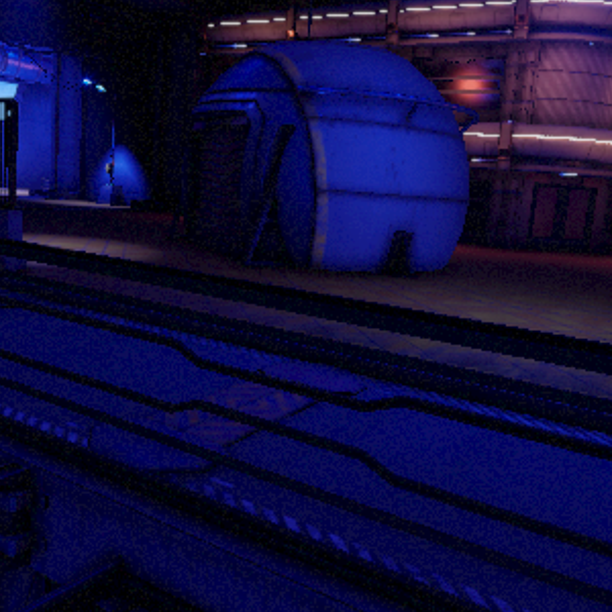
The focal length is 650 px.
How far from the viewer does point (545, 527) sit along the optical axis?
255 cm

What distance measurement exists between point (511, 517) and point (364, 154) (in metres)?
11.7

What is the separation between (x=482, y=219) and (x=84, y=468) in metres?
24.2

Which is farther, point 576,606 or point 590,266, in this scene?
point 590,266

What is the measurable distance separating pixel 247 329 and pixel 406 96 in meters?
11.5

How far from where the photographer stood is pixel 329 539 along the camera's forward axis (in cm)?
362

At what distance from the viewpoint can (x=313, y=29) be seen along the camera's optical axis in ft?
90.6

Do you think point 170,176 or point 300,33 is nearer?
point 300,33

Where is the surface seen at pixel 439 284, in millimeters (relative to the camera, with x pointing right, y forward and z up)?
(2727, 13415, 456)

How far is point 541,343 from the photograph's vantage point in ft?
8.03

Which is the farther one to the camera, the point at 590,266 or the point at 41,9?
the point at 41,9

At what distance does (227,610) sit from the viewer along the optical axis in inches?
126

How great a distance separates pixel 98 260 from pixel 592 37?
960 inches

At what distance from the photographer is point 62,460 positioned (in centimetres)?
396

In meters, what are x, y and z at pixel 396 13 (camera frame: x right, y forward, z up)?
(3.57, 25.48, 11.58)

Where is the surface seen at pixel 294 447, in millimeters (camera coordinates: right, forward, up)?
(-86, 4821, -1033)

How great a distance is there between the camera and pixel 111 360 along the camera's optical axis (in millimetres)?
6621

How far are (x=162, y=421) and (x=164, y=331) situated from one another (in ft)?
10.1

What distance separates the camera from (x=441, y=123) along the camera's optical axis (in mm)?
14833

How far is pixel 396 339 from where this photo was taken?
26.6 ft

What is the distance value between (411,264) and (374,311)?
1229 centimetres

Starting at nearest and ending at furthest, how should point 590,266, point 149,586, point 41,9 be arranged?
point 149,586 < point 590,266 < point 41,9

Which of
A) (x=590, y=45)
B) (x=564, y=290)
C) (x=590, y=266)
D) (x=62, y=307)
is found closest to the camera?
(x=62, y=307)
